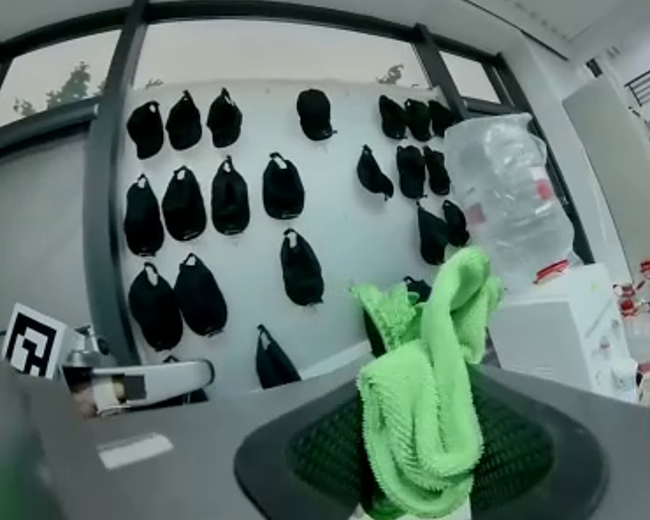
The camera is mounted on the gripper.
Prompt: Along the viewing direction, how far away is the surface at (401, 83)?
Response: It's 134.8 cm away.

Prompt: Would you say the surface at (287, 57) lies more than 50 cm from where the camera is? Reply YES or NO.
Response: YES

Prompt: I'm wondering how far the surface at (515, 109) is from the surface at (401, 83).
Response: Straight line: 95.9 cm.

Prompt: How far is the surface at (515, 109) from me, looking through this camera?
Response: The surface at (515, 109) sits about 142.8 cm away.

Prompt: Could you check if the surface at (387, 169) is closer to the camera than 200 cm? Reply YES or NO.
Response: YES

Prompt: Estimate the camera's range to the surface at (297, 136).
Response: The camera is 109.8 cm from the surface at (297, 136).

